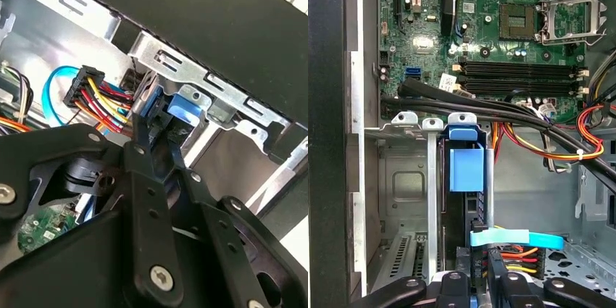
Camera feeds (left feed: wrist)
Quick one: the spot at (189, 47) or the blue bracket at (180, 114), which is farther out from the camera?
The blue bracket at (180, 114).
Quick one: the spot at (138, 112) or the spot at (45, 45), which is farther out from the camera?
The spot at (45, 45).
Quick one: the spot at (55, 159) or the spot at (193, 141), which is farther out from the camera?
The spot at (193, 141).
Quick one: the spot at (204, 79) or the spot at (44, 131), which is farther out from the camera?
The spot at (204, 79).
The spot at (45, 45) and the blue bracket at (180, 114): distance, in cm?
20.7 centimeters.
